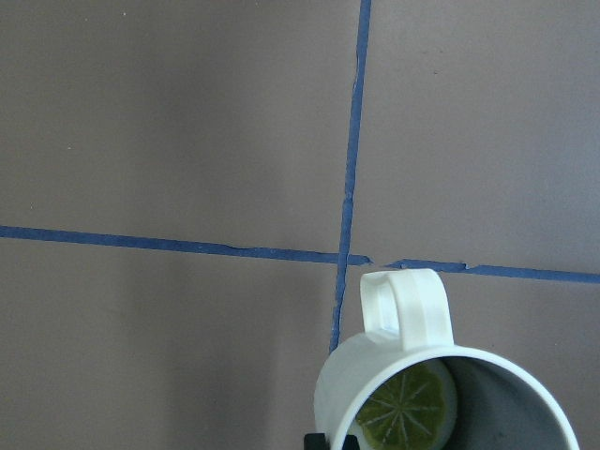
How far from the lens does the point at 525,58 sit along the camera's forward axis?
0.426 metres

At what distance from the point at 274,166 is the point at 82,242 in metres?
0.184

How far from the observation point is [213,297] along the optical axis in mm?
403

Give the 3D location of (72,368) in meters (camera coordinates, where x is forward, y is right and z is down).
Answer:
(0.392, -0.205, 0.127)

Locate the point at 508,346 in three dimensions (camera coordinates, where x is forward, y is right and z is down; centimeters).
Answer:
(44.0, 21.0, 12.0)

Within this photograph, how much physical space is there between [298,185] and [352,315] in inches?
5.30

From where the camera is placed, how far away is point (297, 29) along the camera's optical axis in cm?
39.8

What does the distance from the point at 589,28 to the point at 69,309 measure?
0.566m

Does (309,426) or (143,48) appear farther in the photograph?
(309,426)

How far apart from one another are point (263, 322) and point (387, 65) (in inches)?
10.55

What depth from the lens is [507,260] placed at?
17.12 inches

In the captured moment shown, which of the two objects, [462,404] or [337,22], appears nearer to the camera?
[462,404]

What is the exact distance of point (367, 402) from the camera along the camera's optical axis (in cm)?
21.5

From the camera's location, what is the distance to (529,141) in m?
0.431

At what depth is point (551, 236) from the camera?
0.439m

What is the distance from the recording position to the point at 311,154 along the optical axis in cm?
40.6

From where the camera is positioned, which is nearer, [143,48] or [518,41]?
[143,48]
